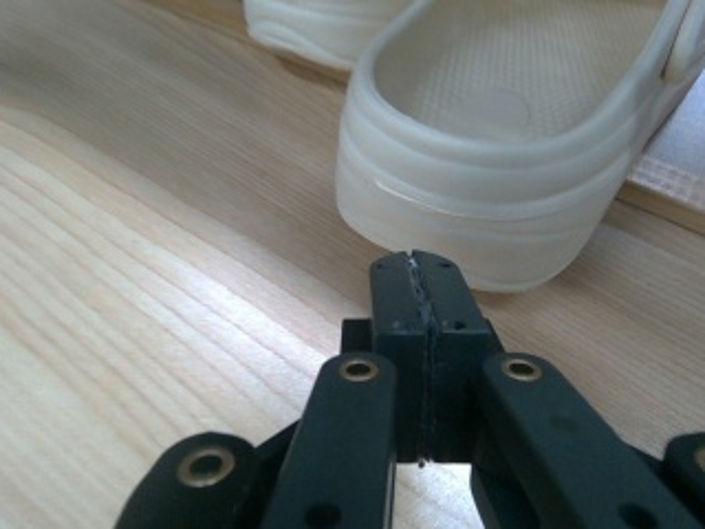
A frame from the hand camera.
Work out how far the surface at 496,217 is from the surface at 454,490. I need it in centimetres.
7.6 centimetres

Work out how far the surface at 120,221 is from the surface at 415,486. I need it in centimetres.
14.6 centimetres

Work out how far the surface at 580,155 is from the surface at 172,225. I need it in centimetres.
14.5 centimetres

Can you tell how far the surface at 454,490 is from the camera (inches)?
5.1 inches

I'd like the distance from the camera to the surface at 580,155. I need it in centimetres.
12.8 centimetres

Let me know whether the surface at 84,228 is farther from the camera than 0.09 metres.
yep

